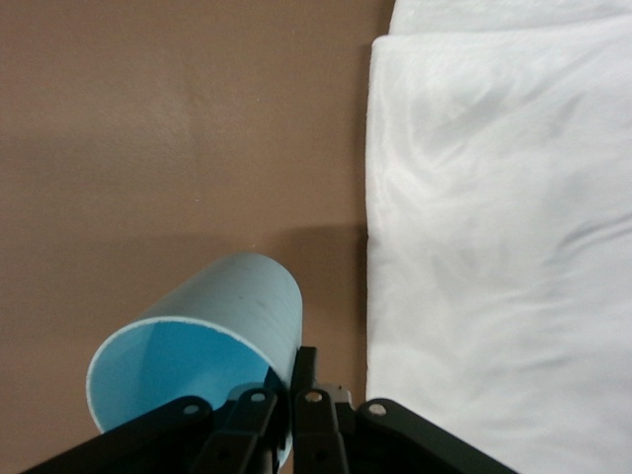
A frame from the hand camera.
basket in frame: N.
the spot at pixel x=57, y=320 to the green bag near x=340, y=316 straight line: Not in view.
